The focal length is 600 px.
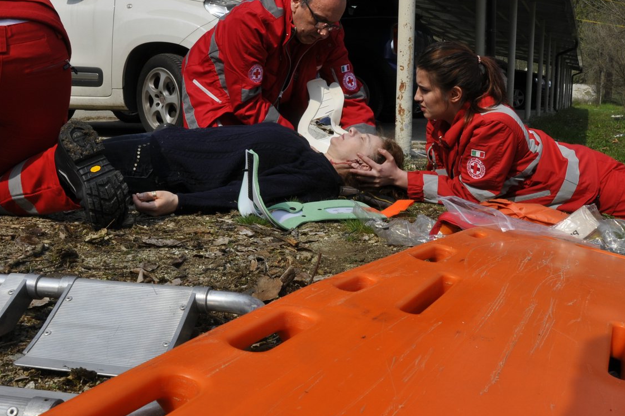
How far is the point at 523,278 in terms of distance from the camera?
1.72m

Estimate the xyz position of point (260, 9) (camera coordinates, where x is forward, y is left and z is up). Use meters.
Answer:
(3.66, 0.30, 1.17)

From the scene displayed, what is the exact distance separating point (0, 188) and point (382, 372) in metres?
2.27

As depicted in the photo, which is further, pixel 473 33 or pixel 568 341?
pixel 473 33

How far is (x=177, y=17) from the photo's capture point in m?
5.02

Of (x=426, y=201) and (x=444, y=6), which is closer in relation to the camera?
(x=426, y=201)

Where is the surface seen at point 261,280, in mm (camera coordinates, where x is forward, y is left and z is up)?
(2136, 180, -257)

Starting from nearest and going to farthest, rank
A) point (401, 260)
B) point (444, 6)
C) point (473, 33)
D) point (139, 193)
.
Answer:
1. point (401, 260)
2. point (139, 193)
3. point (444, 6)
4. point (473, 33)

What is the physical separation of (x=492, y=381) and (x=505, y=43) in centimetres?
2843

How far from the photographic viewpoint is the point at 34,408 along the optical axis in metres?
1.09

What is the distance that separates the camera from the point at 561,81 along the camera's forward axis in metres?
32.6

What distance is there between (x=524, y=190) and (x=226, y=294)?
2.13 metres

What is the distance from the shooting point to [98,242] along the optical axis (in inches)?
98.9

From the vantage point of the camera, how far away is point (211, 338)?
1.18 meters

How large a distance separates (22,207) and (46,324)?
135 centimetres

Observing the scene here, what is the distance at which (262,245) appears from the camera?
2.61m

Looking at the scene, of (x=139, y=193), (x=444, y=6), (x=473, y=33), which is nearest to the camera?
(x=139, y=193)

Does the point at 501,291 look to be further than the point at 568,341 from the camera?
Yes

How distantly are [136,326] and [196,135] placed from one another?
1.70 m

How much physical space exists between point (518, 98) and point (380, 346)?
22.3 meters

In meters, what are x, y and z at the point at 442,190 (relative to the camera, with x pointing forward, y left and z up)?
(3.38, -0.74, 0.10)

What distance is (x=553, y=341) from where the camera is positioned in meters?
1.24

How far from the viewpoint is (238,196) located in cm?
312
